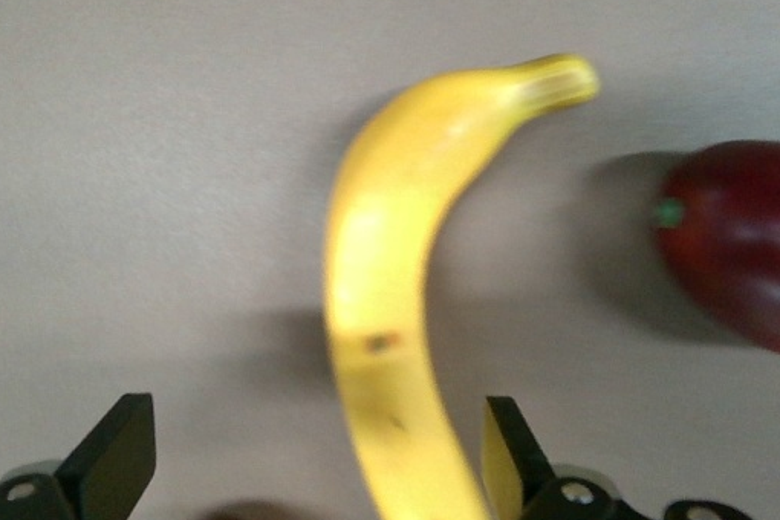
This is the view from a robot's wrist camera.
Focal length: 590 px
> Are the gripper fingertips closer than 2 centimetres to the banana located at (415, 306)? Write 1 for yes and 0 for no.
0
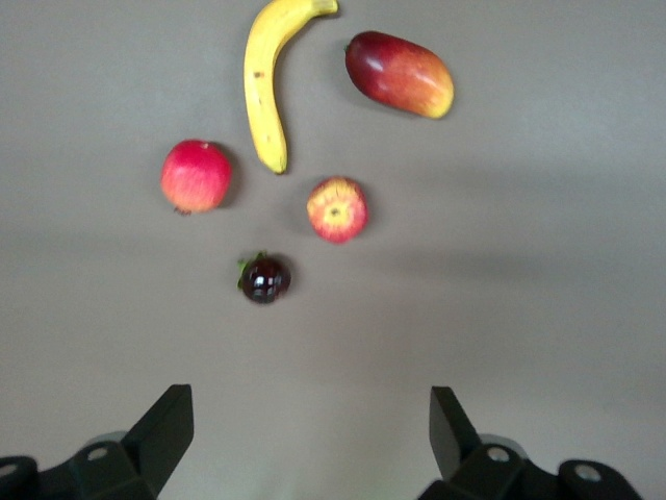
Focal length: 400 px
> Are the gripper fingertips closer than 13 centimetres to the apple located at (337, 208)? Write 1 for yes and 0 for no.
0
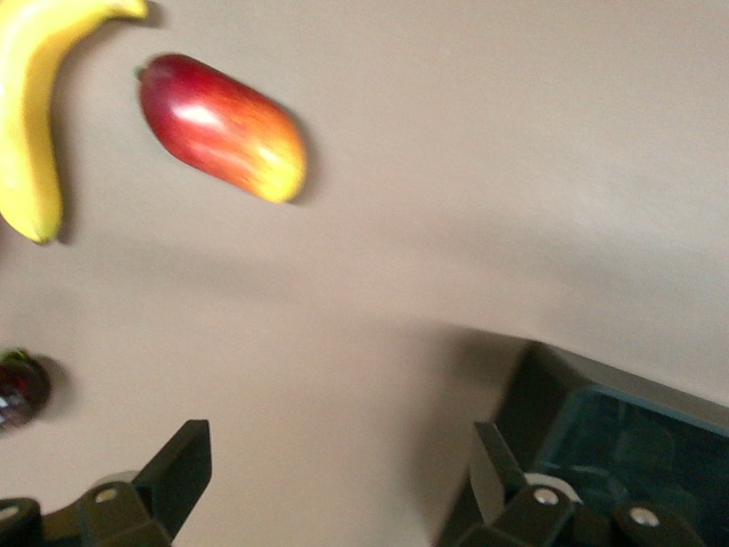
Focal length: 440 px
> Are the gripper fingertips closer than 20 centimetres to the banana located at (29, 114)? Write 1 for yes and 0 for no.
0
